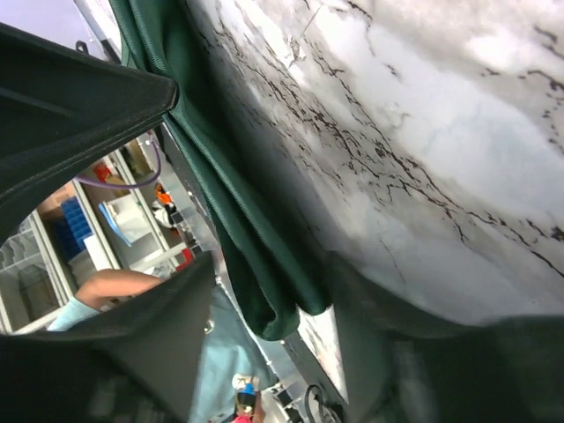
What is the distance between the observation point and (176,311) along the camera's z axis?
98 mm

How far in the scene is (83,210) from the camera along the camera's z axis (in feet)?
7.471

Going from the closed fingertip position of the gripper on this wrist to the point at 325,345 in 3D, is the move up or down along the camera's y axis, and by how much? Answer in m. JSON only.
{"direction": "down", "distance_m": 0.081}

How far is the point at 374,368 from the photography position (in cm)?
7.8

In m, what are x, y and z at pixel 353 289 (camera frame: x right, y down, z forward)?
(0.020, 0.022, 0.100)

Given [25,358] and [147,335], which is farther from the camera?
[147,335]

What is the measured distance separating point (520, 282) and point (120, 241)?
2589mm

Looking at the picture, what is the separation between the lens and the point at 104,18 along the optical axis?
43.6 cm

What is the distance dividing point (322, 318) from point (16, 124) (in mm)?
193

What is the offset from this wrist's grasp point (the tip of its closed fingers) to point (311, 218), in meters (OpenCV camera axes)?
(0.018, -0.017, 0.010)

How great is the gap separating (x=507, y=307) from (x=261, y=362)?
1.118 m

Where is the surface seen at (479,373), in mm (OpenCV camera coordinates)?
(24, 19, 42)

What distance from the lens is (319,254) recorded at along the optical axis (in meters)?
0.173

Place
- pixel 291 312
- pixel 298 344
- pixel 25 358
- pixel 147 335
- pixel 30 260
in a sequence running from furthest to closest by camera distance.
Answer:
1. pixel 30 260
2. pixel 298 344
3. pixel 291 312
4. pixel 147 335
5. pixel 25 358

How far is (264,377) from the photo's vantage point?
3.576ft

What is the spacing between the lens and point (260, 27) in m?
0.116

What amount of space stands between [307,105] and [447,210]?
57mm

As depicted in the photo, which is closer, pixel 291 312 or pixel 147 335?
pixel 147 335

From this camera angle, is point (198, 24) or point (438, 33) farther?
point (198, 24)

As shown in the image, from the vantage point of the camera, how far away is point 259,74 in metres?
0.134

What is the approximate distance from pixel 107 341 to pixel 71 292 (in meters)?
2.422

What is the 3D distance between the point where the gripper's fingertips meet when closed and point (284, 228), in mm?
20

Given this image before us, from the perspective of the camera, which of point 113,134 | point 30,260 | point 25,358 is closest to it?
point 25,358

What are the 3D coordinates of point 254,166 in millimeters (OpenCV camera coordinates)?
(-17, -27, 196)

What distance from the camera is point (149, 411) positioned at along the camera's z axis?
79 mm

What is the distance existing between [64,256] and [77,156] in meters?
2.566

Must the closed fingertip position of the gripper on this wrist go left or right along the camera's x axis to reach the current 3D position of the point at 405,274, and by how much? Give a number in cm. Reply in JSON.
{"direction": "right", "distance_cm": 4.6}
